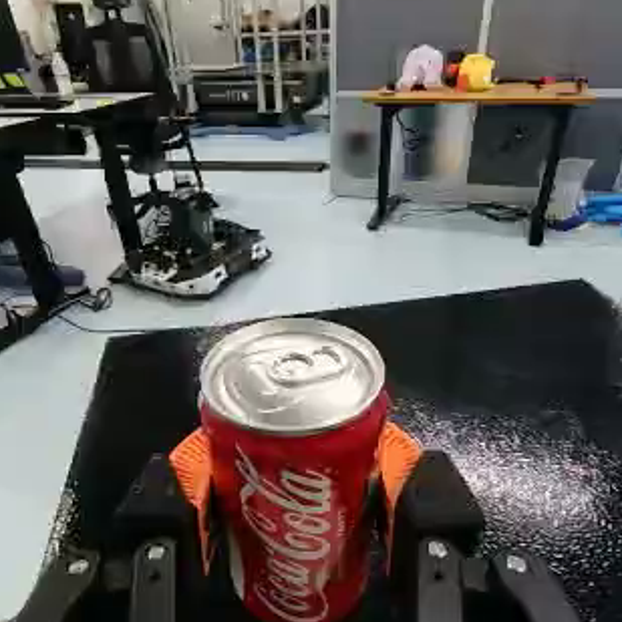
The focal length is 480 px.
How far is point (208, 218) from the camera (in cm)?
222.1
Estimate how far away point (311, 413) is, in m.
0.13
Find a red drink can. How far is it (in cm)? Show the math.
Pixel: (294, 526)
Edges: (214, 483), (373, 465)
Size in the image = √((373 - 214)² + (483 - 465)²) = 160 px
Physical size ≈ 5.0 cm
Depth = focal length × physical size / size in the image = 480 × 5.0 / 160 = 15.0 cm
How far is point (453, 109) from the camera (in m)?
2.78
